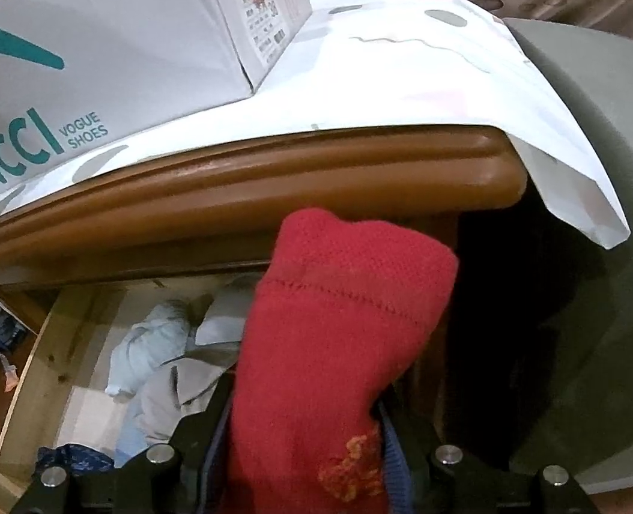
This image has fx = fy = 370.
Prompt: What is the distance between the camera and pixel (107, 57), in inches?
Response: Looks like 5.3in.

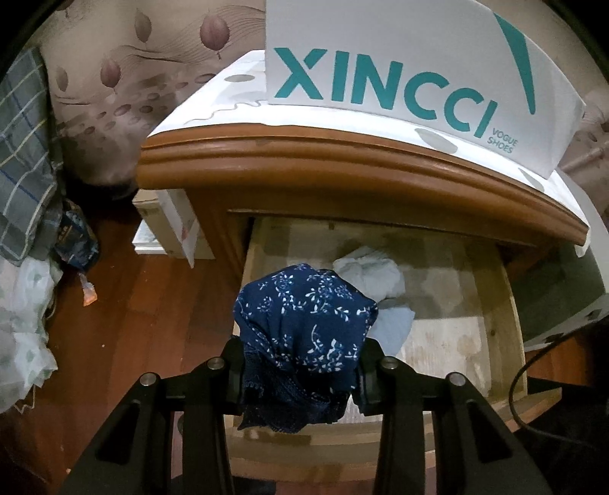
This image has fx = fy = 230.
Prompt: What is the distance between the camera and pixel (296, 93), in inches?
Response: Looks like 5.0in.

